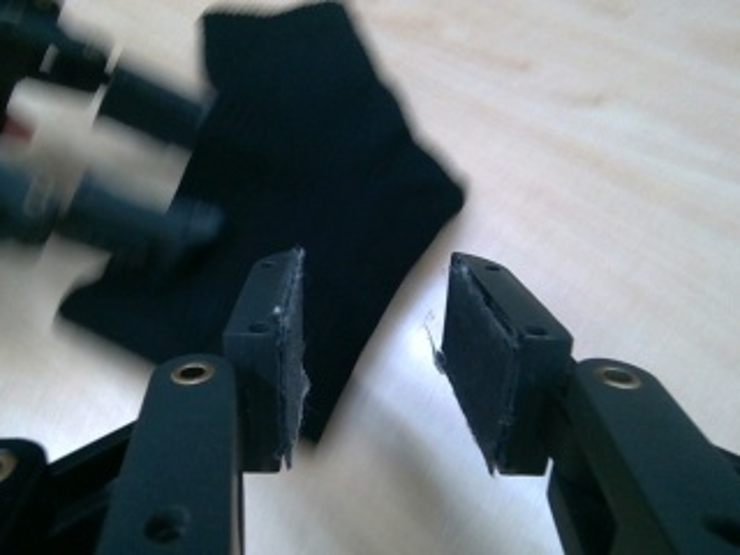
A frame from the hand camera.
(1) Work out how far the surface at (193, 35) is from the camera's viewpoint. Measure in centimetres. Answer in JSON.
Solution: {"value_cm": 23}
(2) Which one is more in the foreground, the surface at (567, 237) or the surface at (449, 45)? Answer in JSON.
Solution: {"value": "surface at (567, 237)"}
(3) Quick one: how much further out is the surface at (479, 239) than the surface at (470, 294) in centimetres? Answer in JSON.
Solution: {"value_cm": 8}
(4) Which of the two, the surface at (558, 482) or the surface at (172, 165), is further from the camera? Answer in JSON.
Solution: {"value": "surface at (172, 165)"}
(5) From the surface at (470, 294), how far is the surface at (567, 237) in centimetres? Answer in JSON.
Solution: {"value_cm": 9}
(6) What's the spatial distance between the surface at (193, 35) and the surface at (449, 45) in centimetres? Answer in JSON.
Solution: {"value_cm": 12}
